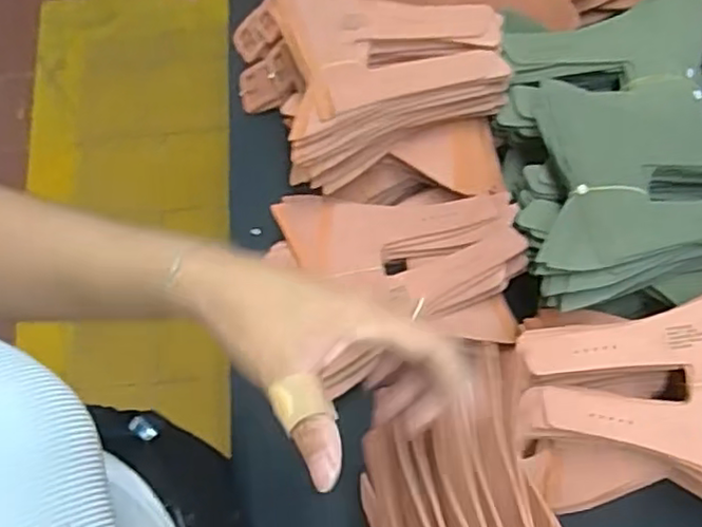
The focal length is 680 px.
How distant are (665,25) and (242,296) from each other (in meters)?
0.518

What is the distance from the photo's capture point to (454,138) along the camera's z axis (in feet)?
2.110

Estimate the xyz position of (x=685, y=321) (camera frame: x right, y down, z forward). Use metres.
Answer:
(0.248, 0.043, 0.478)

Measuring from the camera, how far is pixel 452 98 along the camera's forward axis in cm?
60.4

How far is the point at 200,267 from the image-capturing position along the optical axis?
1.078 feet

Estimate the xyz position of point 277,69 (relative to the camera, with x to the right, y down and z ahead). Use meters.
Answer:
(-0.069, -0.191, 0.753)

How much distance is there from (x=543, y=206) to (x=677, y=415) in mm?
208

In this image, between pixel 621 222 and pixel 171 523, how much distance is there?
0.380 m

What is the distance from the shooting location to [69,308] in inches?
14.28

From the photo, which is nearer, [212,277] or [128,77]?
[212,277]

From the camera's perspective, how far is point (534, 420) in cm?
47.7

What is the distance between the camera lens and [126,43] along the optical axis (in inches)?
72.17

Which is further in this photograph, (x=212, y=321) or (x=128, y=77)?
(x=128, y=77)

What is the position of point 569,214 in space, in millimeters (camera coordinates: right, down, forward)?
(170, -35, 521)

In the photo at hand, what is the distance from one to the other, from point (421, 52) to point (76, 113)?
1362 millimetres

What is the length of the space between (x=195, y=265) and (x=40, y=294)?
8.6cm

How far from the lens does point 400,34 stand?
0.623 m

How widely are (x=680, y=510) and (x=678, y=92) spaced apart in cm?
37.3

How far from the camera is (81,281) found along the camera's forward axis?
35.2cm

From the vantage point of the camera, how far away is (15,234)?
35.9 cm
